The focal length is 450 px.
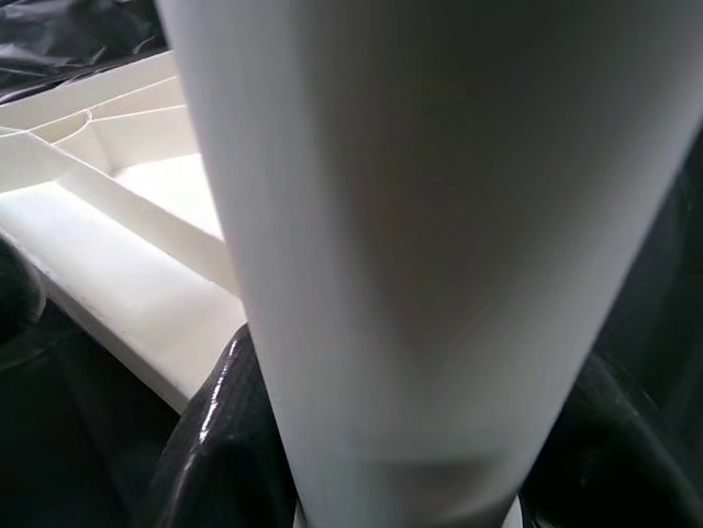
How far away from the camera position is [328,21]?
1.58 inches

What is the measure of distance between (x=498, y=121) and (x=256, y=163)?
0.027 m

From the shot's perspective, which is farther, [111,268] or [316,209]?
[111,268]

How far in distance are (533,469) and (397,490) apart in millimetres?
19

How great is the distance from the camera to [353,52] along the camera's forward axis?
0.042 metres

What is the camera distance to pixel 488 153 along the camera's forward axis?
0.045 metres

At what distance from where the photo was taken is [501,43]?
0.040m

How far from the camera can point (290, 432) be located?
0.198 feet

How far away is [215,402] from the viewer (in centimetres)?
6.0

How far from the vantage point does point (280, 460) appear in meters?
0.061

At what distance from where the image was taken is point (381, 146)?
46 mm

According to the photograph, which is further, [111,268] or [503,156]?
[111,268]

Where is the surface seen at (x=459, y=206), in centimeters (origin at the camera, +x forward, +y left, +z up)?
(4.8, -1.2, 0.6)

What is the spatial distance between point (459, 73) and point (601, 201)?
23 mm

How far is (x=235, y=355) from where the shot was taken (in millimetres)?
66

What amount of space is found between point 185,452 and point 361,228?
0.036m

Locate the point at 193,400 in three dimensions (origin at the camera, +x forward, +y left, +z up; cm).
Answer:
(6.3, 2.2, -2.0)

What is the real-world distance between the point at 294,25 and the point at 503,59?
20 mm

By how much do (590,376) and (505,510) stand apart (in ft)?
0.071

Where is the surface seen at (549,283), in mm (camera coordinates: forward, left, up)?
(55, -24, -3)
